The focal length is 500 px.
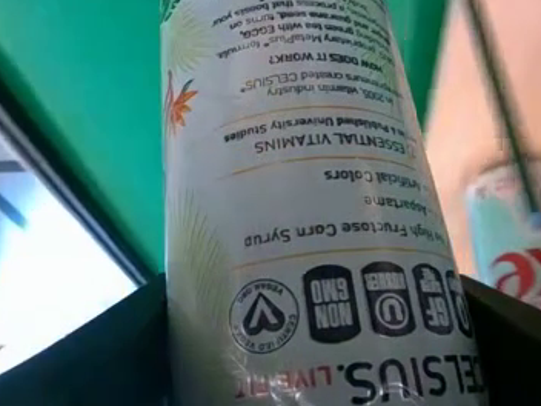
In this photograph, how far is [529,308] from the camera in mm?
85

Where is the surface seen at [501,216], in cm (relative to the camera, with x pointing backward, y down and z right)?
(-31.5, 0.8, 14.7)

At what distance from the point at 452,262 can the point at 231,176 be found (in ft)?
0.143

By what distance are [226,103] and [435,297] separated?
0.051 metres

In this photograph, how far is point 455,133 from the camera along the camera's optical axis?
325 mm

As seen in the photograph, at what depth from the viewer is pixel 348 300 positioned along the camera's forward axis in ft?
0.250

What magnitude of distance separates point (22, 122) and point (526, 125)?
0.367 metres

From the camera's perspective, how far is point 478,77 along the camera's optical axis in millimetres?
283

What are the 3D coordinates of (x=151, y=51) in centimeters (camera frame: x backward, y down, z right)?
(-33.2, -9.9, -7.8)

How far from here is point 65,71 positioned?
1.139 feet

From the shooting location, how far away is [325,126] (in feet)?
0.294

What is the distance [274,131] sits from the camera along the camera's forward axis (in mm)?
89

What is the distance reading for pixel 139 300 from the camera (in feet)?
0.296

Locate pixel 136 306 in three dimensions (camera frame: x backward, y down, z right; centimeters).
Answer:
(-8.8, 1.8, -2.4)

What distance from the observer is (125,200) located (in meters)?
0.490

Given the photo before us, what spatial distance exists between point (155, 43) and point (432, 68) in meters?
0.180

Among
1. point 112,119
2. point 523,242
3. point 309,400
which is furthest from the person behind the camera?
point 112,119

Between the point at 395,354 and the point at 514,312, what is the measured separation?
0.025 metres

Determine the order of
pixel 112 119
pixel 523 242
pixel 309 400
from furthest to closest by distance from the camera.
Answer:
pixel 112 119, pixel 523 242, pixel 309 400

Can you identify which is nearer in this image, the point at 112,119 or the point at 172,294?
the point at 172,294

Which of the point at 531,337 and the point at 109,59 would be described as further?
the point at 109,59

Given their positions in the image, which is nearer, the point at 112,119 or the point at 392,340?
the point at 392,340

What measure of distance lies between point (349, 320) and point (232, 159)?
0.114ft
